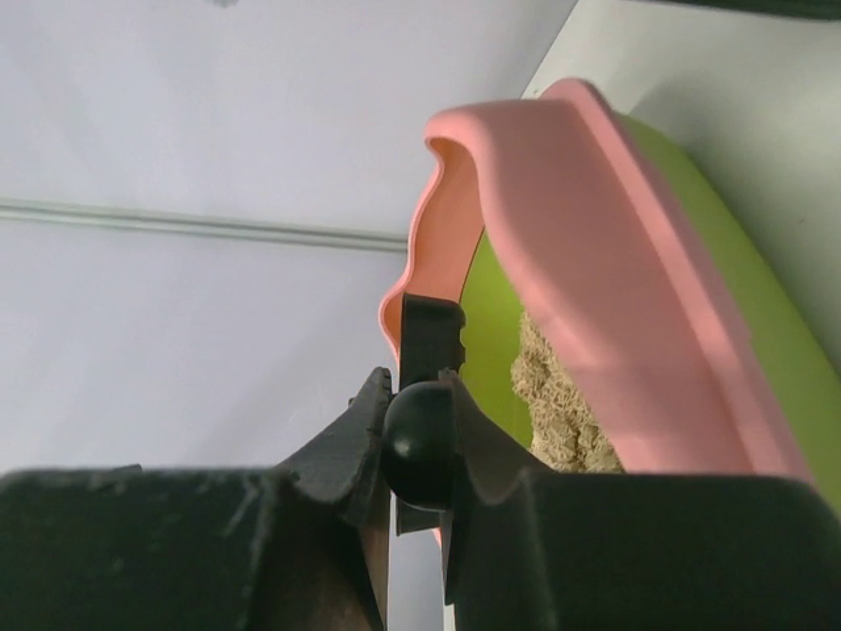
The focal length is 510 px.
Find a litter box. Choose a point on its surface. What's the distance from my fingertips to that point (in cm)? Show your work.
Where the fingertips would meet: pixel (417, 380), depth ≈ 14.9 cm
Litter box: pixel (565, 213), depth ≈ 22.4 cm
Forward = object depth − fingertip depth = 22.4 − 14.9 = 7.5 cm
Right of the fingertips ≈ 6.4 cm
Down from the fingertips ≈ -6.4 cm
Straight-line distance = √(forward² + right² + down²) = √(7.5² + 6.4² + (-6.4)²) = 11.8 cm
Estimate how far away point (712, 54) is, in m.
0.294
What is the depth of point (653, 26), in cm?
34.8
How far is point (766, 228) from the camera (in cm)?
25.1
